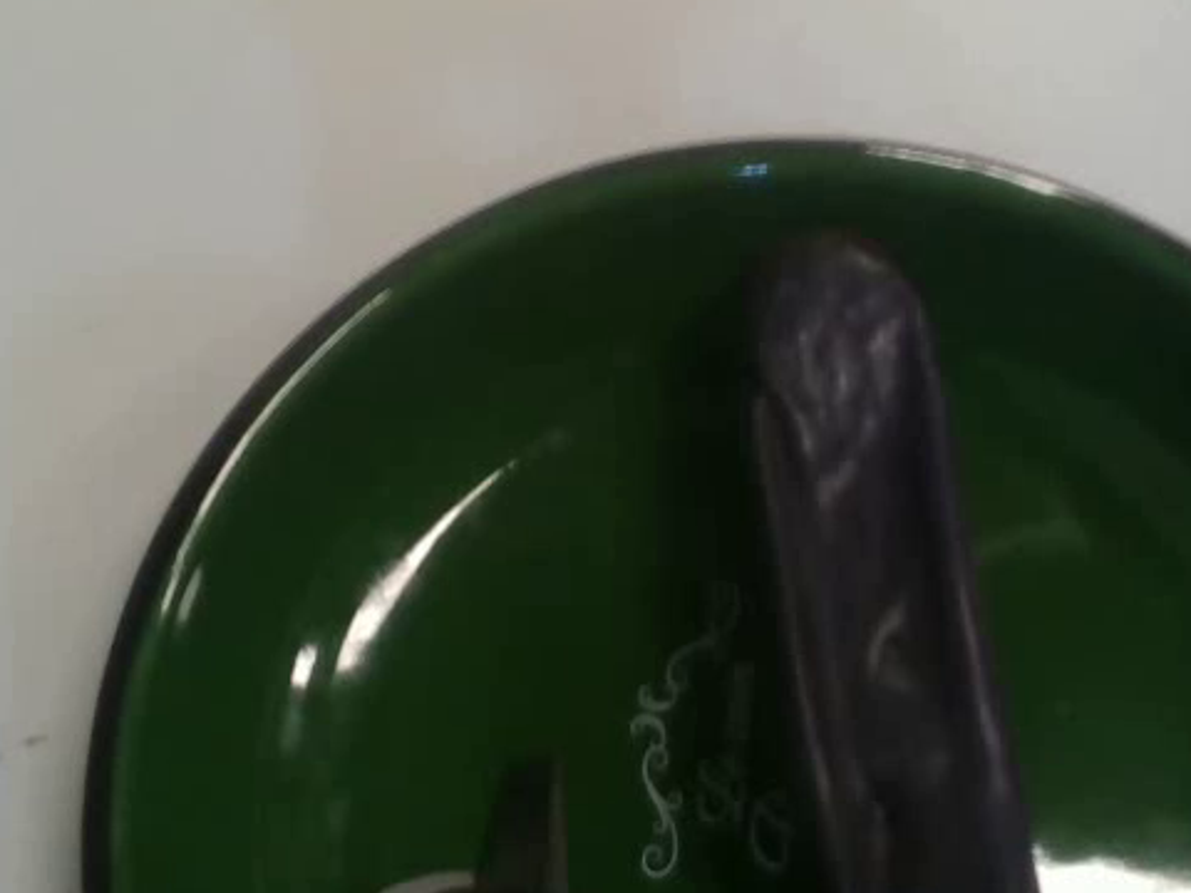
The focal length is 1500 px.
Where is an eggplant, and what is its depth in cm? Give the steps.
Pixel: (882, 678)
Opposite edges: (790, 651), (973, 615)
Span in the image = sqrt((973 - 790)^2 + (651 - 615)^2) = 187 px
Real span ≈ 2.8 cm
Distance = focal length * real span / span in the image = 1500 * 2.8 / 187 = 22.5 cm
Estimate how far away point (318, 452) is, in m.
0.250
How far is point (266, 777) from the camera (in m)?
0.243
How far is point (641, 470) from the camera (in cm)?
27.1
